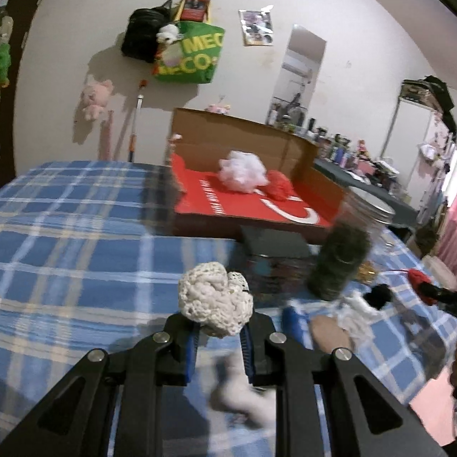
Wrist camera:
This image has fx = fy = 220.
With only the camera's flash lighting them and equally reflective surfaces, which should I tell someone will look brighter, the red pom-pom at [279, 184] or the cream crocheted ball? -> the cream crocheted ball
Suppose you skip the cream crocheted ball except when it is farther from the camera than the white pom-pom at [243, 170]. Do you skip the cream crocheted ball? -> yes
If someone viewed this photo upside down, would the white pom-pom at [243, 170] look lower than the cream crocheted ball to them? -> yes
